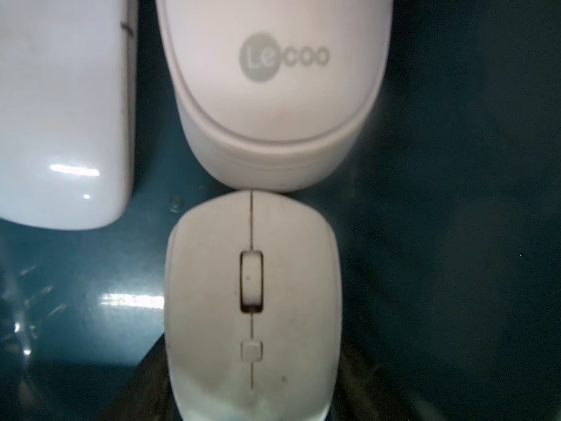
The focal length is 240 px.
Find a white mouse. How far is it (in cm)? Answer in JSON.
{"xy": [252, 268], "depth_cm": 6.8}
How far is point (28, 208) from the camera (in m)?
0.07
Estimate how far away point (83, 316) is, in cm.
10.2
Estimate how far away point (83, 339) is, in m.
0.10
